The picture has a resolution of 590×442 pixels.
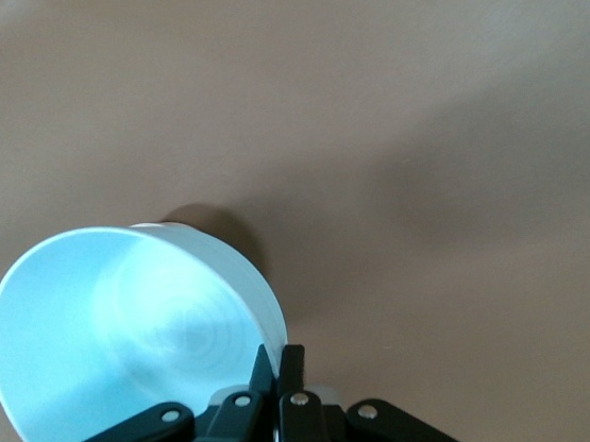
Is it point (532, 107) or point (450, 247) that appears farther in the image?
point (450, 247)

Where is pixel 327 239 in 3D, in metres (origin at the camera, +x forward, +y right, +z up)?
(0.373, 0.030, -0.017)

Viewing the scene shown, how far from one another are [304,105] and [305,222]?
10.3cm

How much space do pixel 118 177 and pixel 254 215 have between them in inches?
5.58

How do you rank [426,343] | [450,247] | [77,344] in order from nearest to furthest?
[77,344]
[450,247]
[426,343]

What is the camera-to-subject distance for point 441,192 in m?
0.337

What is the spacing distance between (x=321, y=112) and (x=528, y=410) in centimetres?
32.5

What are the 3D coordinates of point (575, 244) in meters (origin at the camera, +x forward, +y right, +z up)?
(0.319, 0.224, -0.019)

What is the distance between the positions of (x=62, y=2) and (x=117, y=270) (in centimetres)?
31.9

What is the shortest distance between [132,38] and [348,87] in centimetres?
20.1

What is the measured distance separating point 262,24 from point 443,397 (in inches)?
14.69

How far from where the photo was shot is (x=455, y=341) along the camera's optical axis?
0.366 metres

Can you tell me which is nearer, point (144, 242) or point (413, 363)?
point (144, 242)

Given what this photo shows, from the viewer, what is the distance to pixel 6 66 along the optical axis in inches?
15.83

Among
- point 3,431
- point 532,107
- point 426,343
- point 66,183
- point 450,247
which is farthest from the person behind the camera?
point 3,431

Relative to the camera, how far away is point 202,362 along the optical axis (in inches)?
7.68

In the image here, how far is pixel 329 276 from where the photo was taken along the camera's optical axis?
0.382 m

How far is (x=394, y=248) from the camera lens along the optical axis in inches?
14.14

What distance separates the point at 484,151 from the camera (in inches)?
12.60

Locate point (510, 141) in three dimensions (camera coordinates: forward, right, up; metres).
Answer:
(0.313, 0.168, 0.062)

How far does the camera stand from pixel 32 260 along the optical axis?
0.148 m

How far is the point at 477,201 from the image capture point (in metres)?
0.331

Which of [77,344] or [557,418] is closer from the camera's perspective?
[77,344]
